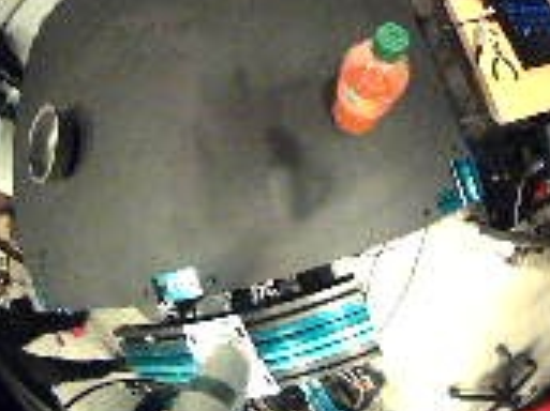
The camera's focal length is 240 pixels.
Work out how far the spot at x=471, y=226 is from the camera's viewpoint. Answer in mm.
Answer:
About 1043 mm.
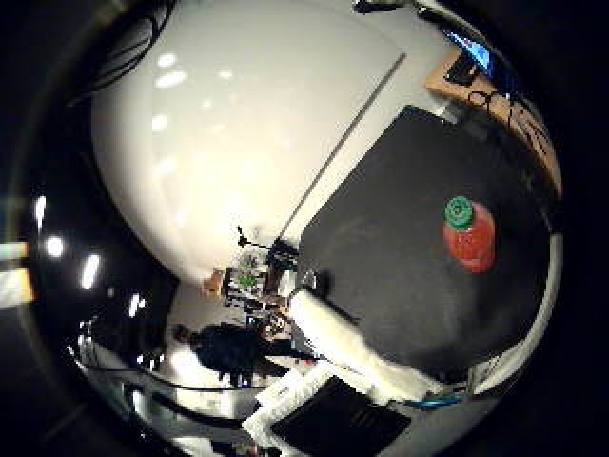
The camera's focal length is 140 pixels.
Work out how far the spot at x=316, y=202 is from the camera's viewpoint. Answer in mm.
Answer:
About 1087 mm.
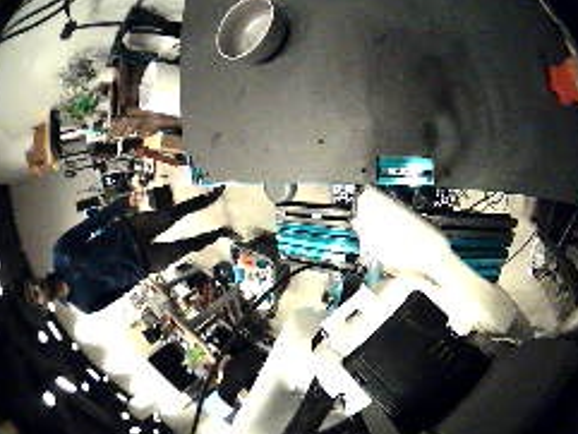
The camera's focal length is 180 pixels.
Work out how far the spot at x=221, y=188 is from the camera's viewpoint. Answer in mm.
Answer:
About 1923 mm.
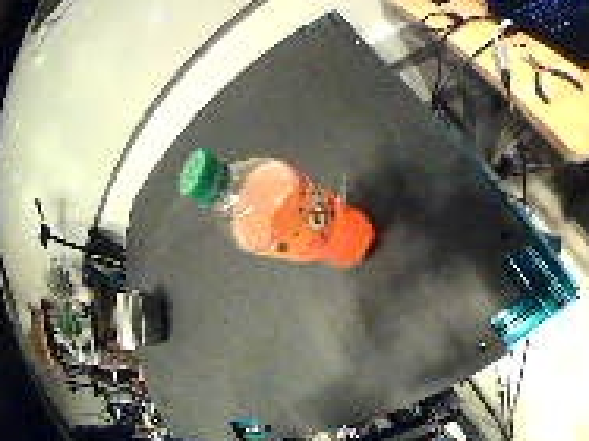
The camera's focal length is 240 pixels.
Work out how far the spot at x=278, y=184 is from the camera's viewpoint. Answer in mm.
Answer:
About 168 mm.
